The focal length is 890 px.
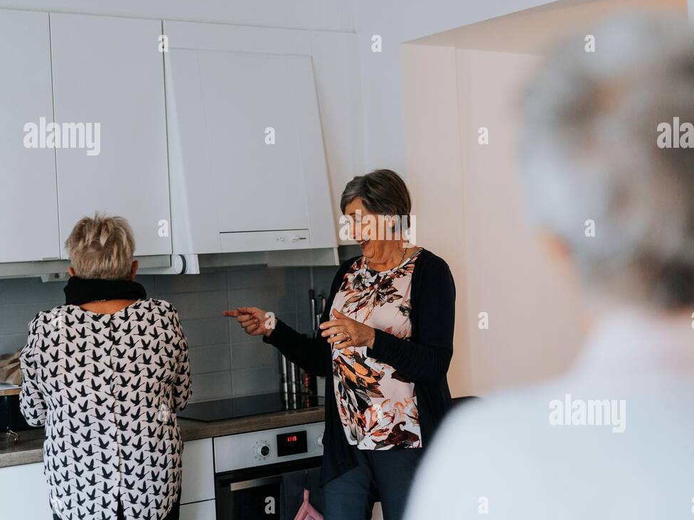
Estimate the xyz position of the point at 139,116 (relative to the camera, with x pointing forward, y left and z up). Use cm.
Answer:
(292, 67, 47)

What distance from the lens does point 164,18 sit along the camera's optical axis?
2.99 m

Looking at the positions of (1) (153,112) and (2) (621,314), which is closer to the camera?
(2) (621,314)

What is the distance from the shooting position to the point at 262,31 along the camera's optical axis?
125 inches

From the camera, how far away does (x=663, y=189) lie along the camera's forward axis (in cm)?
236

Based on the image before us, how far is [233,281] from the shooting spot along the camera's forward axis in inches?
136

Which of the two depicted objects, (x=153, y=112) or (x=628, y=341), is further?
(x=153, y=112)

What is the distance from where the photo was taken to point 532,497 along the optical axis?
220cm

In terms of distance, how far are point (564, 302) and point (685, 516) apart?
1670 millimetres

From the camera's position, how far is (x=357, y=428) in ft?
7.80

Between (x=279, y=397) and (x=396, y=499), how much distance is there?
3.61 ft

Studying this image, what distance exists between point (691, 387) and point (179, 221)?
5.53ft

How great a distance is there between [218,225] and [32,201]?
1.94ft

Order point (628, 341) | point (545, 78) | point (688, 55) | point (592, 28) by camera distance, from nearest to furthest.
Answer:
point (628, 341)
point (688, 55)
point (592, 28)
point (545, 78)

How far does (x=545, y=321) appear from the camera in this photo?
349 centimetres

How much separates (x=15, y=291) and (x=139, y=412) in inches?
37.7

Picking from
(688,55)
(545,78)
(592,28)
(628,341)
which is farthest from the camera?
(545,78)

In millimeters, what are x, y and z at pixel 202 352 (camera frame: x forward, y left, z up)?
(3383, 546, -351)

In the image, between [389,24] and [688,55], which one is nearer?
[688,55]

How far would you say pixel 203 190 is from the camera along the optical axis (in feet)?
9.74

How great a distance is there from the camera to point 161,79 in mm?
2966

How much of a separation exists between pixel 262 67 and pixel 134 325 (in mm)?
1239

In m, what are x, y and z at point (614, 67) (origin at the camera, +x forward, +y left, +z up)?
(2.67, -0.81, 0.59)
